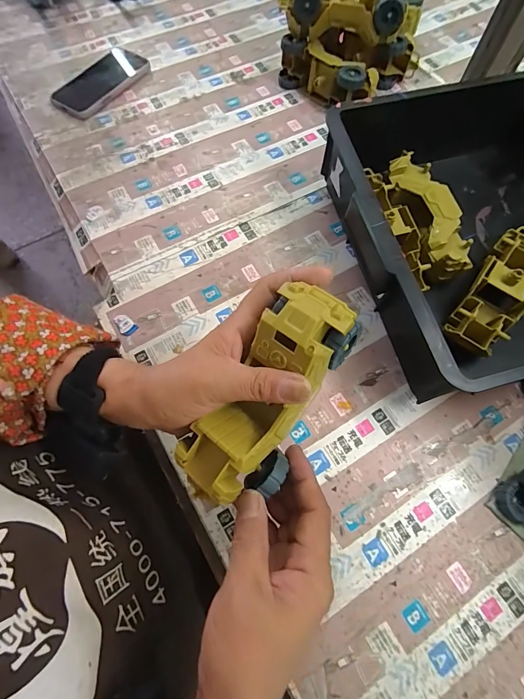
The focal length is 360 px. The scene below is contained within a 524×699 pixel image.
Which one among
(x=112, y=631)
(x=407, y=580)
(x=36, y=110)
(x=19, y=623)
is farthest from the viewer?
(x=36, y=110)

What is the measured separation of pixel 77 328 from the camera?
29.4 cm

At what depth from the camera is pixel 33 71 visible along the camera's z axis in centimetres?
59.1

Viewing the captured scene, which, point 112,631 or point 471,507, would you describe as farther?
point 471,507

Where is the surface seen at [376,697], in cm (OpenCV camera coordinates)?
(9.6, 29.1, 29.8)

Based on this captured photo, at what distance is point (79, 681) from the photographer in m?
0.205

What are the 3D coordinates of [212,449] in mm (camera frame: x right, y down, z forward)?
(-35, 71, 252)

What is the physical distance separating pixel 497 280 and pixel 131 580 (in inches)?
18.28

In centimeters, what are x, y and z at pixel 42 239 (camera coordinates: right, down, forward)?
(-81.9, -40.9, 132.8)

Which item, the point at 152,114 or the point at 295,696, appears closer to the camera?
the point at 295,696

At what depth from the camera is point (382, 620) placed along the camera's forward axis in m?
0.320

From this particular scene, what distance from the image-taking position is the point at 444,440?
14.91 inches

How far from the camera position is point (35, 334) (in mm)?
270

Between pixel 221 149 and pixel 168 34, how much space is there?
321mm

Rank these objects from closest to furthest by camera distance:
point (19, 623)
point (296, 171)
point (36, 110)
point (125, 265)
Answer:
point (19, 623), point (125, 265), point (296, 171), point (36, 110)

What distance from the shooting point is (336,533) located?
344mm

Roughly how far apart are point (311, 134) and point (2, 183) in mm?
1514

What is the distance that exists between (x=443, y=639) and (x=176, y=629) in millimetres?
235

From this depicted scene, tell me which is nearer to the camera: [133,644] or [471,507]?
[133,644]

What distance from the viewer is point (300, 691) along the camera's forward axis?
0.299 metres

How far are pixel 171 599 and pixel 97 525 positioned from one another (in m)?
0.106

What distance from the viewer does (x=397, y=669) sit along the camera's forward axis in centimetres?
30.6

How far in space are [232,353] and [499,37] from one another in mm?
561
